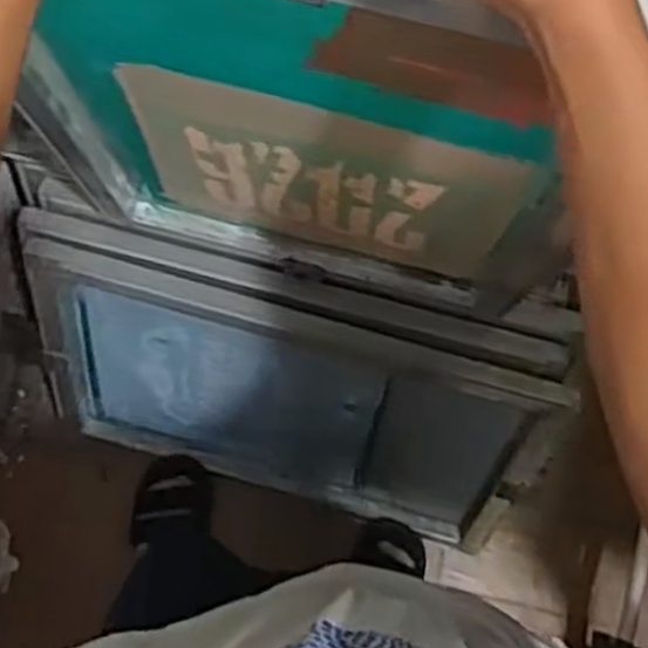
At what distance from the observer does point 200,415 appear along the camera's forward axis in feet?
4.401

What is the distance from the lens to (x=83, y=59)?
66.8 cm

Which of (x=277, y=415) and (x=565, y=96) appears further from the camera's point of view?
(x=277, y=415)

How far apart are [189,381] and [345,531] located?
1.227 feet

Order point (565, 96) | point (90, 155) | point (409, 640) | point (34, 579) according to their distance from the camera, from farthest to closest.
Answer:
point (34, 579) > point (90, 155) > point (409, 640) > point (565, 96)

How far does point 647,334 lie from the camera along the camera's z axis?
35.8 cm

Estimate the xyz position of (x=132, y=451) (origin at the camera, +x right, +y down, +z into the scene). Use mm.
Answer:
(-297, 197, 1462)

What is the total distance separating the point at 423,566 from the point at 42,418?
633 mm

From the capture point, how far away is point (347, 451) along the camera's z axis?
134.7cm

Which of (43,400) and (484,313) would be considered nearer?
(484,313)

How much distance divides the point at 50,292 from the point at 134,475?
1.397ft

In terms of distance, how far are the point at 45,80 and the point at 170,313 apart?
0.506 m

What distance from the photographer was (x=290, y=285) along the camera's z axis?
1068 millimetres

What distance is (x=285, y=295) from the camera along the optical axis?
1.083m

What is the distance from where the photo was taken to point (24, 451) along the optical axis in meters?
1.476

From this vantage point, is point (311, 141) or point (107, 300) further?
point (107, 300)

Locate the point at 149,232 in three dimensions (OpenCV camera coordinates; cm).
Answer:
(-19.9, -10.5, 105.1)

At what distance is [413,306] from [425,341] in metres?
0.061

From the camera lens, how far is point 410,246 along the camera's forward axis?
0.918m

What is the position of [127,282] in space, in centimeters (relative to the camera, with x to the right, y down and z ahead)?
(-24.0, -5.1, 112.9)

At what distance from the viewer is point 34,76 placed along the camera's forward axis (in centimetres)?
68.7

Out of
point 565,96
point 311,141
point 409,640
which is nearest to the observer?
point 565,96

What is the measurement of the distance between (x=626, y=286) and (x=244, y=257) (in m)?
0.727
